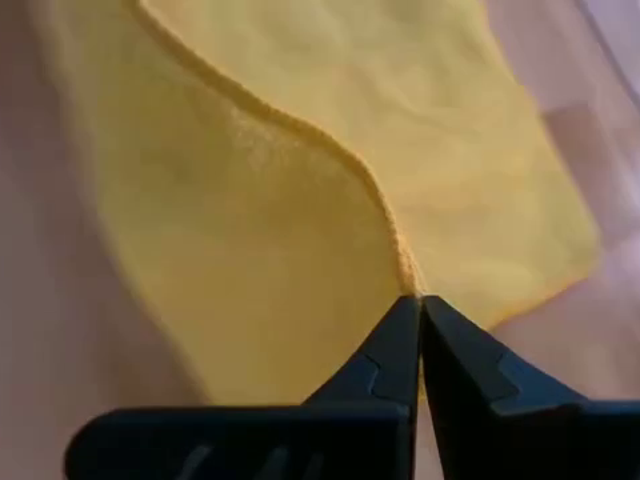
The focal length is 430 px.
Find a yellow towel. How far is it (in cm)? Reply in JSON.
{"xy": [328, 175], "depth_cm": 18.4}
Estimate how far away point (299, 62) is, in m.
0.196
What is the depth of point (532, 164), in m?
0.226
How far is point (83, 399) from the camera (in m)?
0.148
